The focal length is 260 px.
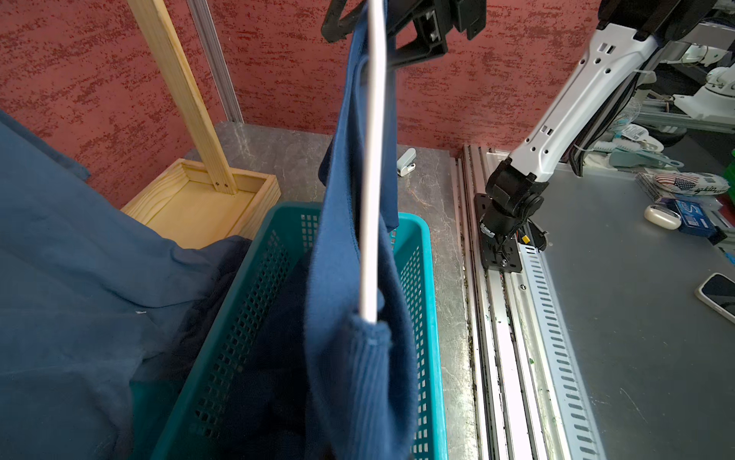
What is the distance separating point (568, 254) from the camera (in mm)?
523

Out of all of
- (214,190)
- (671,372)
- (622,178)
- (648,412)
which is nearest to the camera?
(648,412)

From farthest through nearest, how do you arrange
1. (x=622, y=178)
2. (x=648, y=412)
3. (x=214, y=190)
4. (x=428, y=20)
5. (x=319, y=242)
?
(x=622, y=178)
(x=214, y=190)
(x=648, y=412)
(x=428, y=20)
(x=319, y=242)

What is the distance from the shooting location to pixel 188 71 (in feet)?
1.369

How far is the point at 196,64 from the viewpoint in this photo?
680mm

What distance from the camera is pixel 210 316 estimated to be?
0.376m

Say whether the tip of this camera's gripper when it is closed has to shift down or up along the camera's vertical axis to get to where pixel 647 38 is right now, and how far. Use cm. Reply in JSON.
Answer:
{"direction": "up", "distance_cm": 25.7}

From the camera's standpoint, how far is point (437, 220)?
57.3 cm

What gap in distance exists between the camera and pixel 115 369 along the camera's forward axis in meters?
0.204

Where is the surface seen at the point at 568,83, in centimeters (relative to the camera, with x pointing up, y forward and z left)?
(19.2, 36.4, -28.8)

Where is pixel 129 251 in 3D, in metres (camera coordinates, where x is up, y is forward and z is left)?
(-0.030, 0.359, 0.328)

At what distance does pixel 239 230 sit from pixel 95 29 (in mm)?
411

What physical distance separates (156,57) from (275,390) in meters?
0.488

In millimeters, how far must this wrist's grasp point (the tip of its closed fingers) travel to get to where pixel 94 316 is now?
254

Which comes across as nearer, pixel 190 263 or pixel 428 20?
pixel 428 20

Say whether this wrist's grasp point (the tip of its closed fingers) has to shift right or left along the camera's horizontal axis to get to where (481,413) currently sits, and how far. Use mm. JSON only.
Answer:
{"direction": "right", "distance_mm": 158}

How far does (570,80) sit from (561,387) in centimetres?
40.9

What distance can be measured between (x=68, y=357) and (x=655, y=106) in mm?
1561

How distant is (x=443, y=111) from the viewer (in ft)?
2.351

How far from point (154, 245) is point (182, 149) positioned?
38.0cm

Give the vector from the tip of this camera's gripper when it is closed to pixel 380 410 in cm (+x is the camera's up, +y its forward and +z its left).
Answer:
(0.6, -2.8, -0.4)

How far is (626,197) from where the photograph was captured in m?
0.642

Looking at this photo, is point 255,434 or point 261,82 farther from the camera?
point 261,82

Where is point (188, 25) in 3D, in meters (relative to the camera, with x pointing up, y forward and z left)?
(0.470, 0.637, 0.436)

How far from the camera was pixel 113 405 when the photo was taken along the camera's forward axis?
204 mm

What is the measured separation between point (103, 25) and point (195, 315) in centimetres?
52.2
